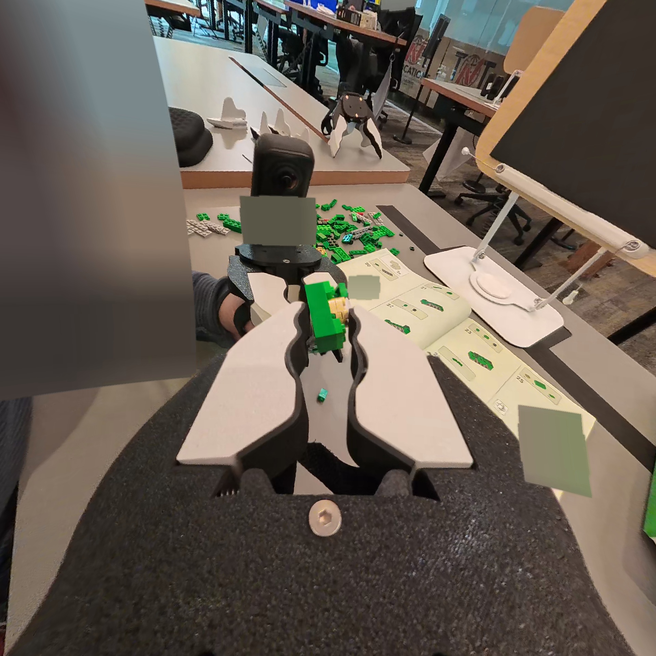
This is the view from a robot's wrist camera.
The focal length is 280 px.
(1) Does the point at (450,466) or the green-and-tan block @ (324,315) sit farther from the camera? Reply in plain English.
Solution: When the point at (450,466) and the green-and-tan block @ (324,315) are compared by camera distance, the farther is the green-and-tan block @ (324,315).
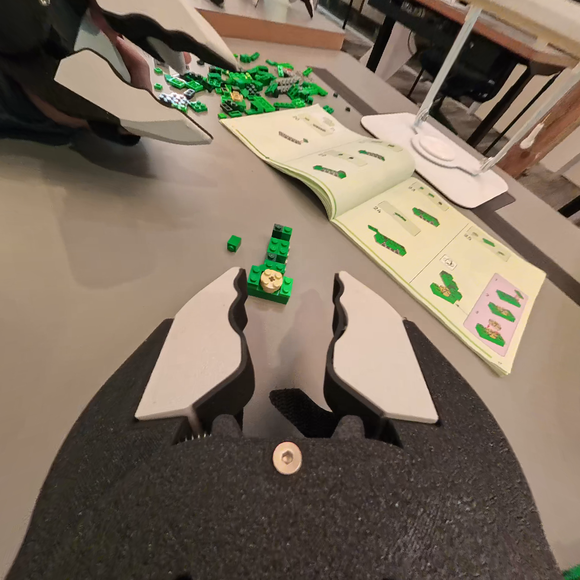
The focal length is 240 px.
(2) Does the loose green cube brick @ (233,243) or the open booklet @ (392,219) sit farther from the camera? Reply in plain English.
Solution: When the loose green cube brick @ (233,243) and the open booklet @ (392,219) are compared by camera distance, the farther is the open booklet.
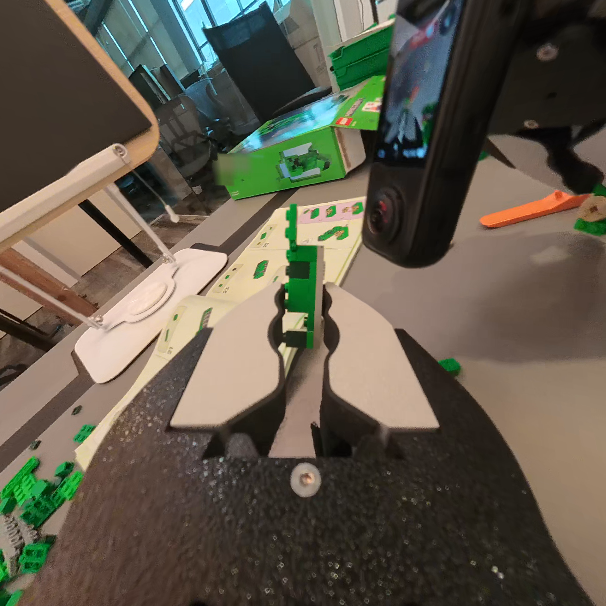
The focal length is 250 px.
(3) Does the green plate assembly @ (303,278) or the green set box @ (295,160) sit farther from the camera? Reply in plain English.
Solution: When the green plate assembly @ (303,278) and the green set box @ (295,160) are compared by camera distance, the farther is the green set box.
